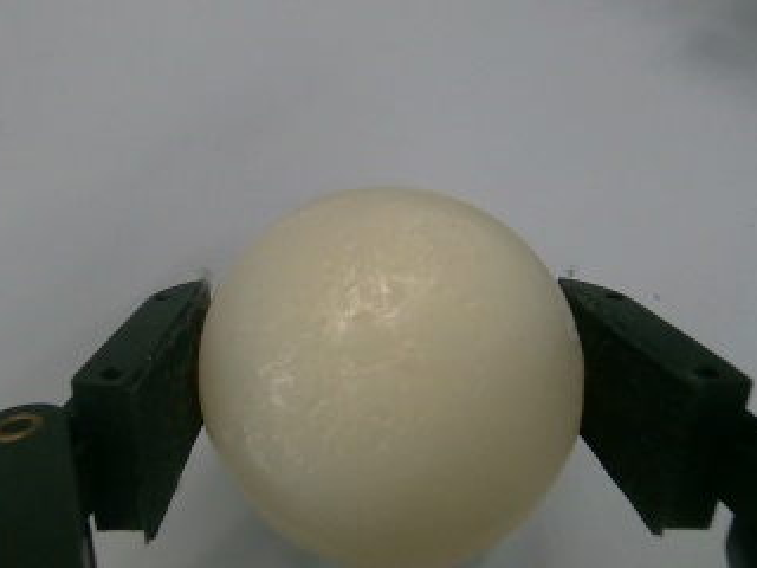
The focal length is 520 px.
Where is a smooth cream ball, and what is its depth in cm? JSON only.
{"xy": [393, 356], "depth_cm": 7.3}
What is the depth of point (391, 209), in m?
0.083
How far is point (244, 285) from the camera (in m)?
0.083
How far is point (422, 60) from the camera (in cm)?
19.2
